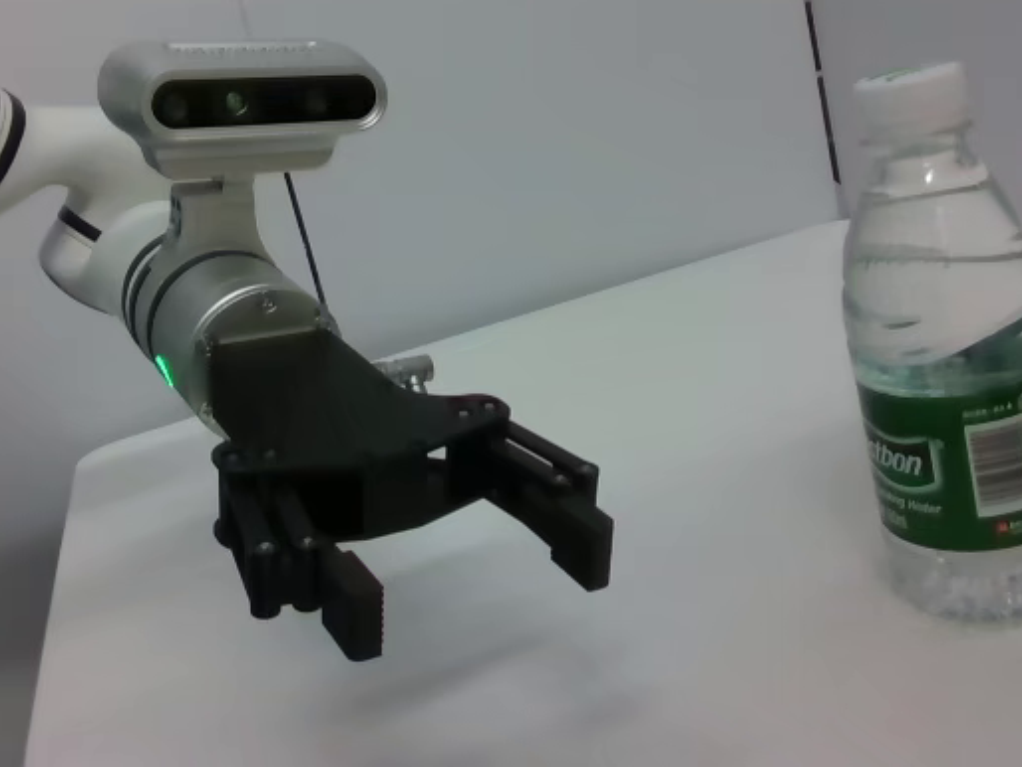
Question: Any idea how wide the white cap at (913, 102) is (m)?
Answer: 0.019m

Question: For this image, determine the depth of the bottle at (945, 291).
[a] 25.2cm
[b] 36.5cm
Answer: [b] 36.5cm

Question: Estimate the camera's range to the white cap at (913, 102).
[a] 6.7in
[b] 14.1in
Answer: [b] 14.1in

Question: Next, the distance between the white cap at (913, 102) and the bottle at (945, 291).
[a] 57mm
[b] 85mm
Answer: [a] 57mm

